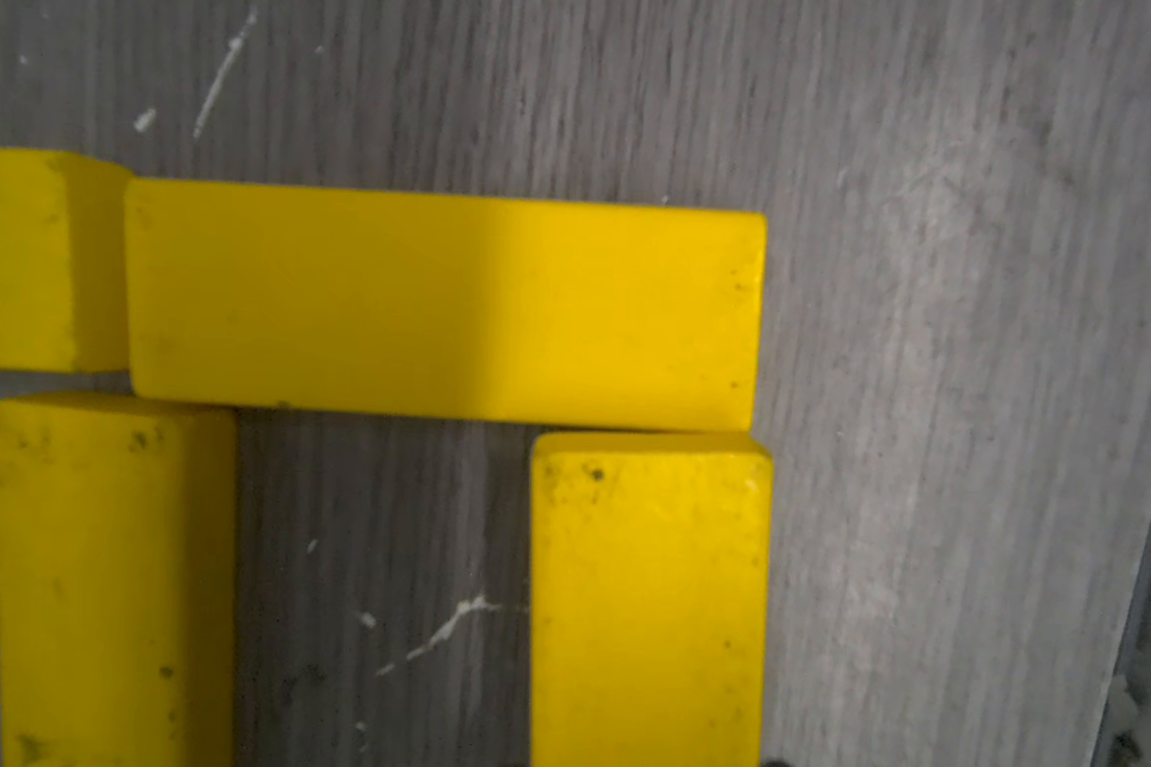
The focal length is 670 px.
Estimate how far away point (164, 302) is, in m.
0.094
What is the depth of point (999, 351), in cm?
10.5
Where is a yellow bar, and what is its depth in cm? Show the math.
Position in the image: (311, 299)
Opposite edges: (129, 288), (758, 324)
Apparent size = √((758 − 129)² + (324 − 288)²) = 630 px
Actual size ≈ 8.9 cm
Depth = focal length × actual size ÷ apparent size = 670 × 8.9 ÷ 630 = 9.5 cm
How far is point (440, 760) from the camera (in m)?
0.116
